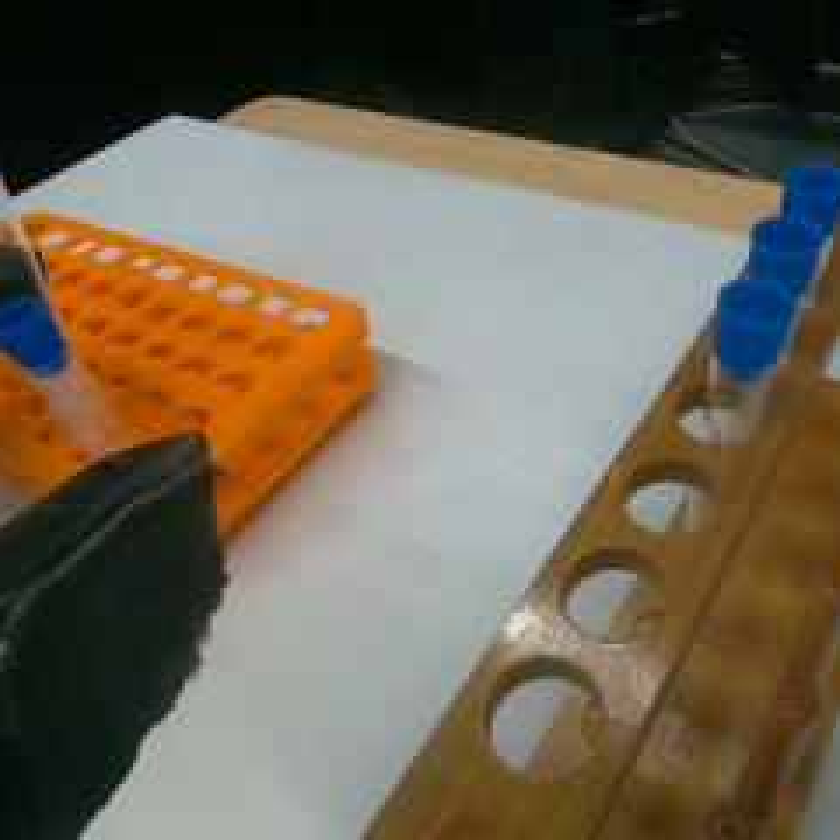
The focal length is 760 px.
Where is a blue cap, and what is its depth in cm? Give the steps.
Position in the image: (754, 302)
Endpoints: (756, 281), (756, 376)
Size in the image = 376 − 281 = 95 px
Actual size ≈ 2.0 cm
Distance = focal length × actual size / size in the image = 760 × 2.0 / 95 = 16.0 cm
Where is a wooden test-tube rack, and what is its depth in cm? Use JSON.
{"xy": [677, 754], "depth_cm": 20.4}
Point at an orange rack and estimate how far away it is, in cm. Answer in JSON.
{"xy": [225, 355], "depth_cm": 29.9}
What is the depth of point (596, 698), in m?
0.15
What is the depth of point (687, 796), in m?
0.20
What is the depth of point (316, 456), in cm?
32.2
